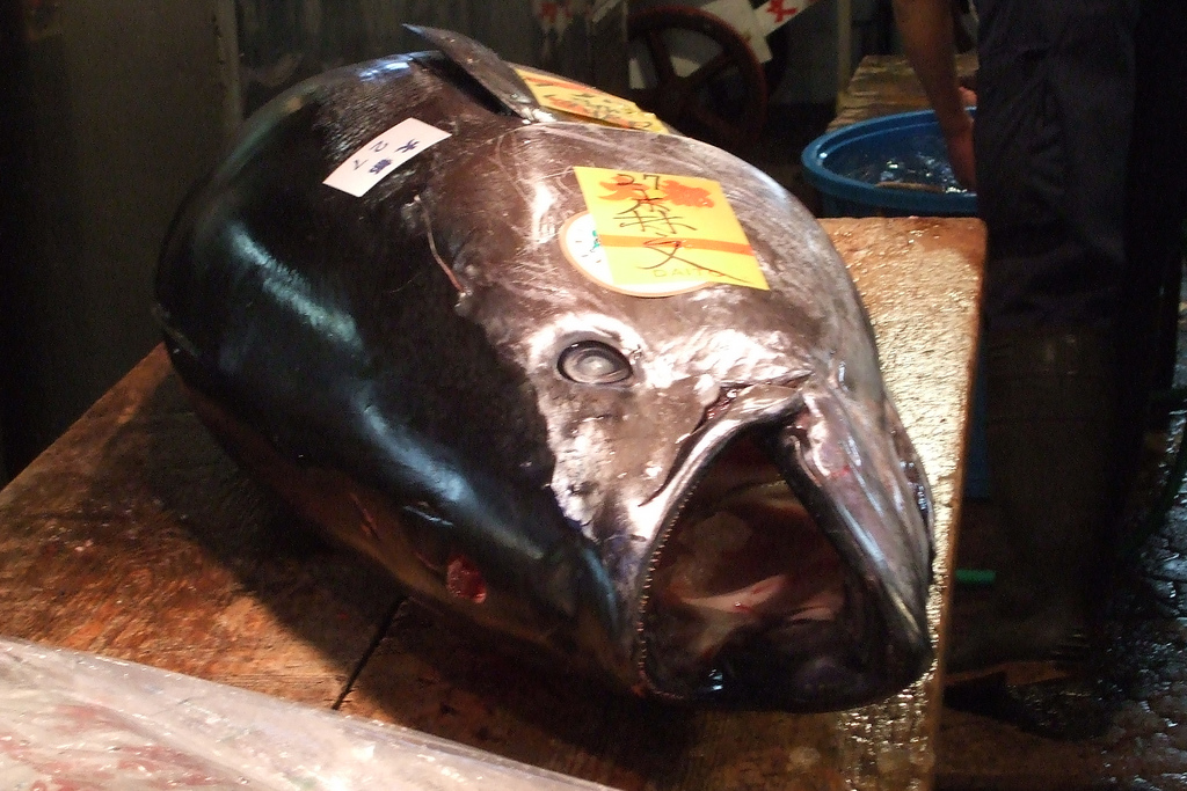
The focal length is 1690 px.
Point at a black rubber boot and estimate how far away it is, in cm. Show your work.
Location: (1046, 496)
Endpoints: (1027, 659), (1062, 330)
Apparent span = sqrt((1062 - 1027)**2 + (659 - 330)**2) = 331 px
Real span ~ 35.2 cm
Depth = focal length * real span / apparent span = 1690 * 35.2 / 331 = 179.7 cm
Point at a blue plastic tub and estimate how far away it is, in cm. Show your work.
Location: (885, 169)
Endpoints: (801, 158), (975, 193)
Apparent span = sqrt((975 - 801)**2 + (193 - 158)**2) = 177 px
Real span ~ 25.6 cm
Depth = focal length * real span / apparent span = 1690 * 25.6 / 177 = 244.4 cm
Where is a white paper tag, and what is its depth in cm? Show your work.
Location: (384, 155)
Endpoints: (333, 187), (436, 127)
Apparent span = sqrt((436 - 333)**2 + (187 - 127)**2) = 119 px
Real span ~ 8.4 cm
Depth = focal length * real span / apparent span = 1690 * 8.4 / 119 = 119.3 cm
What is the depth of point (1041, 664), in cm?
195.0
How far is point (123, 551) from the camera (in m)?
1.286
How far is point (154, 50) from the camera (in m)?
1.873
